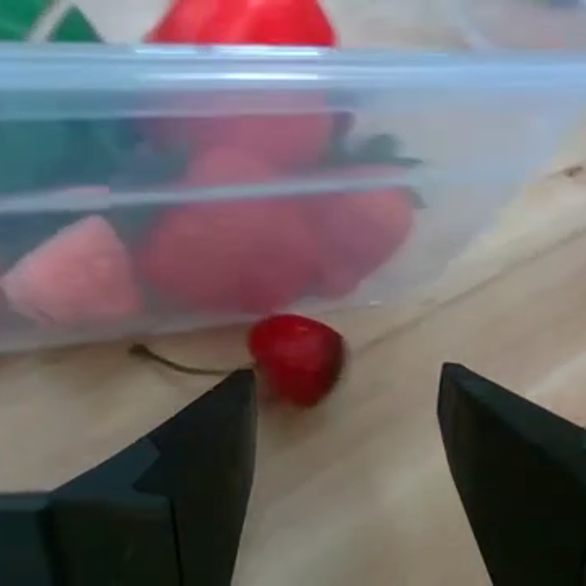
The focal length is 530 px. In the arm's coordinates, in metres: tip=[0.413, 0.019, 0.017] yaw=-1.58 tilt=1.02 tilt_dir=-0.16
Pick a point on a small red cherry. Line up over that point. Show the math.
Small red cherry: pixel (298, 358)
Where the gripper would land: (315, 435)
Error right in the picture ≈ -0.009 m
Error up in the picture ≈ 0.010 m
Picture right, in the arm's axes = (cos(yaw), sin(yaw)) = (cos(-1.58), sin(-1.58)) = (-0.009, -1.000)
Picture up, in the arm's axes = (-sin(yaw), cos(yaw)) = (1.000, -0.009)
Move = error right · picture right + error up · picture up = -0.009 · (-0.009, -1.000) + 0.010 · (1.000, -0.009) = (0.010, 0.009) m
Goal = tip + move = (0.413, 0.019) + (0.010, 0.009) = (0.423, 0.028) m
Distance to move = √(0.010² + 0.009²) = 0.013 m
Lined up before the move (within 0.02 m)? 0.013 < 0.02, so yes
